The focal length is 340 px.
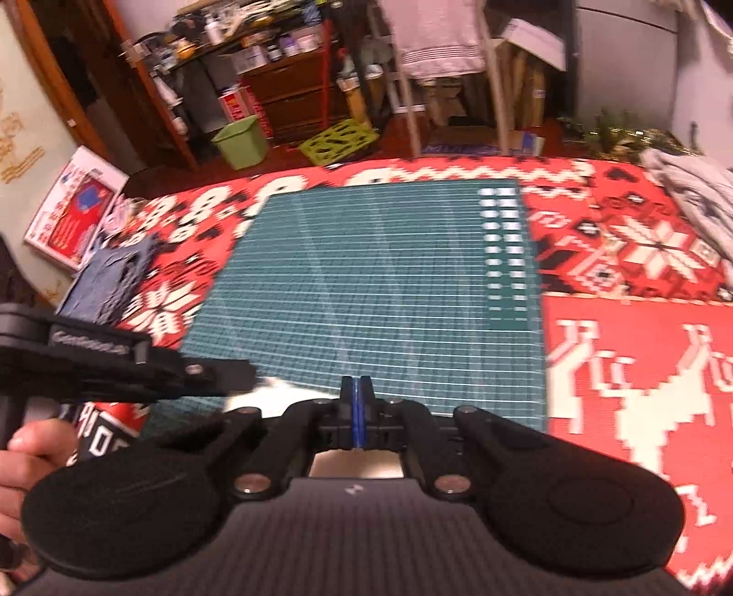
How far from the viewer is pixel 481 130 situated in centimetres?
130.1

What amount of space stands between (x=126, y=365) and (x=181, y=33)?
88.64 inches

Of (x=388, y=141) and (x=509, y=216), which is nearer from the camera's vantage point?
(x=509, y=216)

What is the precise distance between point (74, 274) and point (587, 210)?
1.686 metres

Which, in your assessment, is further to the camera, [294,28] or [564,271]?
[294,28]

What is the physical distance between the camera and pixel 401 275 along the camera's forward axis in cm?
27.0

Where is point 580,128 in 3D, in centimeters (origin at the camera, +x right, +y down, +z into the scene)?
(96.8, -73.5, 106.6)

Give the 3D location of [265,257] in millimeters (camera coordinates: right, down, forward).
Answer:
(-87, -45, 334)

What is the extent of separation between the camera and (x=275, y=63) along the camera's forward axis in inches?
53.57

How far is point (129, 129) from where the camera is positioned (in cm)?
204.1

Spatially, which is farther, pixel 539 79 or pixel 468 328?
pixel 539 79

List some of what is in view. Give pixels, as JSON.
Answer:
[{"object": "blurred pale scrap", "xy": [265, 389]}]

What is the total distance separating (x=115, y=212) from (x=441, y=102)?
1597 millimetres

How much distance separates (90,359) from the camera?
10.7 cm

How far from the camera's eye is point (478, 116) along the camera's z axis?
4.347 ft

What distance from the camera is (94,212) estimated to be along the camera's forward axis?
46.79 inches

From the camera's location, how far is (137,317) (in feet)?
1.104

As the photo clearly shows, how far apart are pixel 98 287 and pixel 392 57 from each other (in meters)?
1.647
